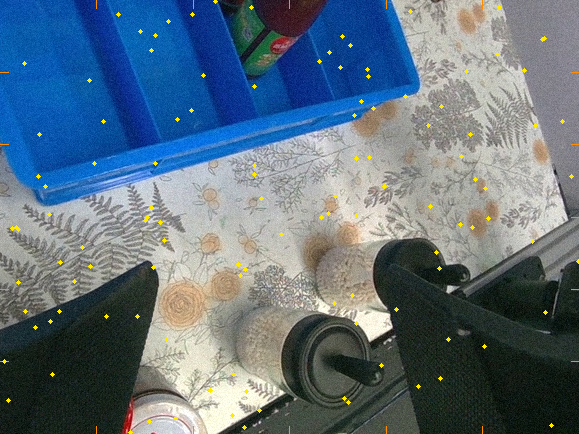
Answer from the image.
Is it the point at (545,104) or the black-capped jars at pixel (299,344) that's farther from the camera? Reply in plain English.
The more distant is the point at (545,104).

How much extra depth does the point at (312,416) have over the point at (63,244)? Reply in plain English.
8.3 centimeters behind.

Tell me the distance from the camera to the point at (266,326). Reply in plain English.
About 30.5 centimeters from the camera.

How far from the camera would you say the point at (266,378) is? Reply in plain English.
30.1 centimeters or so.

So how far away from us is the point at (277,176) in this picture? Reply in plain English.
38.7 centimeters.

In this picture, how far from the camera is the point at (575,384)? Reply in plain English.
Maybe 5.6 centimeters.

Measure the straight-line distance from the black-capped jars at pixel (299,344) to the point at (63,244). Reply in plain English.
Estimated: 19.1 centimeters.

